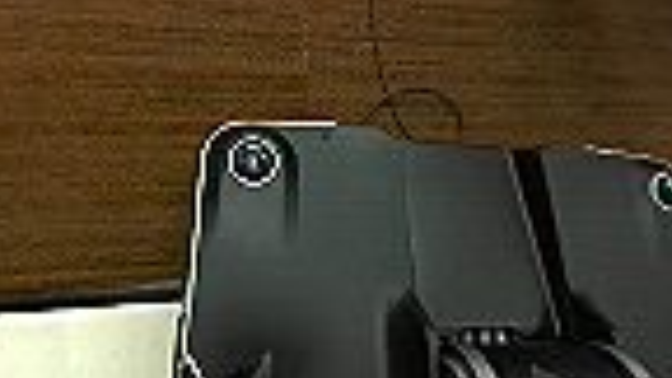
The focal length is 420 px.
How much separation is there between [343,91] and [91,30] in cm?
42.9

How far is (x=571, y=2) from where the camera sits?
0.949 m

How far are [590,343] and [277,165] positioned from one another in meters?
0.348

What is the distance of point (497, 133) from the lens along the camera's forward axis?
0.765m

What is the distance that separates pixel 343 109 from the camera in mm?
610

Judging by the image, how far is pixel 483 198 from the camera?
534mm

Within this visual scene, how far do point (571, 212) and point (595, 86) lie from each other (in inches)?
19.13

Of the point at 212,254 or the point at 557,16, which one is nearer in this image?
the point at 212,254

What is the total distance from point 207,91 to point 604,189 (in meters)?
0.544

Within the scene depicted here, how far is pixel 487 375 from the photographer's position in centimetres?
34.2

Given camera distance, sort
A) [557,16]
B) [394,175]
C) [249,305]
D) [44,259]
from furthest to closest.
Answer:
1. [557,16]
2. [44,259]
3. [394,175]
4. [249,305]

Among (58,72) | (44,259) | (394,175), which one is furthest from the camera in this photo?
(58,72)

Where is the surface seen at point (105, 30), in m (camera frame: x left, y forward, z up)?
(0.373, 0.685, 0.257)

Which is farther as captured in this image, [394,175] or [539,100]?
[539,100]

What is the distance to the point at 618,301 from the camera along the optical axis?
0.506 metres

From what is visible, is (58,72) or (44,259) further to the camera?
(58,72)

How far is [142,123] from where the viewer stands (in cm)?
56.2

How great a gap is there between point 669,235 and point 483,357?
14.47 inches

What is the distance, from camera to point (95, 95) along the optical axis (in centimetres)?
62.3

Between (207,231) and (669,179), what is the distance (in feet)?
1.934

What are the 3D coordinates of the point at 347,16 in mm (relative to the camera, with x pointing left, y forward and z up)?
(-21, 790, 319)

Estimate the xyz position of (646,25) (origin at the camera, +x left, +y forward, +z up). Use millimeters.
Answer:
(-711, 988, 375)

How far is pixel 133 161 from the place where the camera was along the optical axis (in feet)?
1.749
